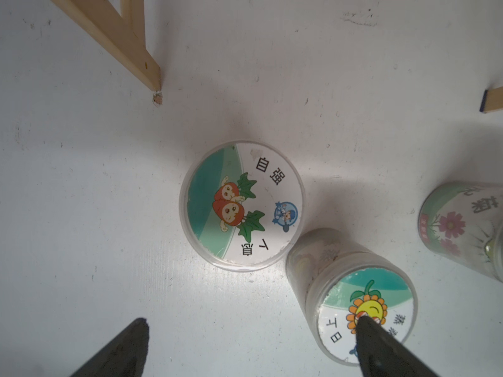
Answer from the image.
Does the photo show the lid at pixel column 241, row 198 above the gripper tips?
yes

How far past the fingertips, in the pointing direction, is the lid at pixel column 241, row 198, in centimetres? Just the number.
5.9

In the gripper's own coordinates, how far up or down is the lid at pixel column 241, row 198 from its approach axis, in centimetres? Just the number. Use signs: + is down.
-2.9

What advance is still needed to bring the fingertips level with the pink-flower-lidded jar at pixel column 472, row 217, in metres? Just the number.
0.102

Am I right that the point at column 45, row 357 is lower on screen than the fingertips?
yes

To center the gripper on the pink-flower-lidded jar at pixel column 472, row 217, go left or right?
right

